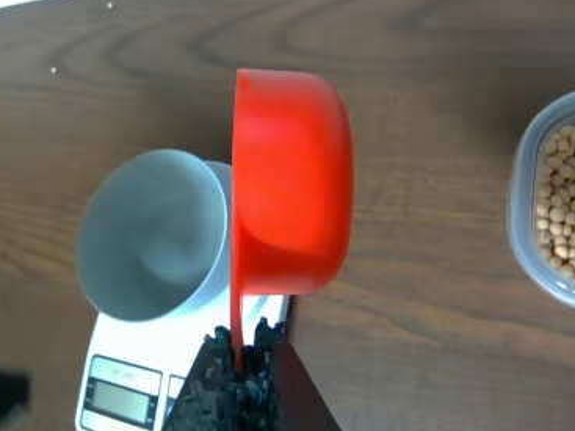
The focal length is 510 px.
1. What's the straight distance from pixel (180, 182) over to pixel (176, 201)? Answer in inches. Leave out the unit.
0.7
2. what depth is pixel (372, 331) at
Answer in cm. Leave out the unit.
34.4
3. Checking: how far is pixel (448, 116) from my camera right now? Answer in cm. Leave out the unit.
37.7
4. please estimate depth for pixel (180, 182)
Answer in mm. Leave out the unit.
366
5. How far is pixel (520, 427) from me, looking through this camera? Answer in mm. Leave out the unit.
302
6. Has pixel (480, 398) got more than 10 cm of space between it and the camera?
yes
